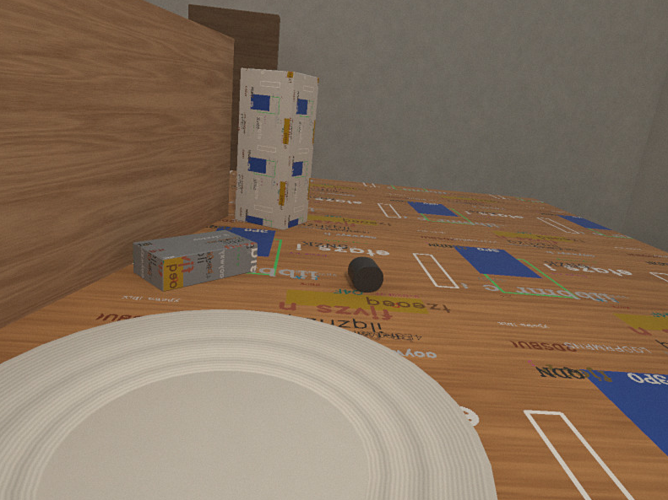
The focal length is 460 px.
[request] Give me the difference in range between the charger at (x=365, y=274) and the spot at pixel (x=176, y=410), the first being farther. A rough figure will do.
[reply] 19 cm
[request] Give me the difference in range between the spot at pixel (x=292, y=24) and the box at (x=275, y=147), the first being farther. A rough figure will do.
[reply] 207 cm
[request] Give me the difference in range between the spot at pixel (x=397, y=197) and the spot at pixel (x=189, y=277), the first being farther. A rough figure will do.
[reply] 55 cm
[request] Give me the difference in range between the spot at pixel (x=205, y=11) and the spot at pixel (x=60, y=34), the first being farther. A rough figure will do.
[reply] 193 cm
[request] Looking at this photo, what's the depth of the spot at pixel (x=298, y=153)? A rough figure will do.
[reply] 61 cm
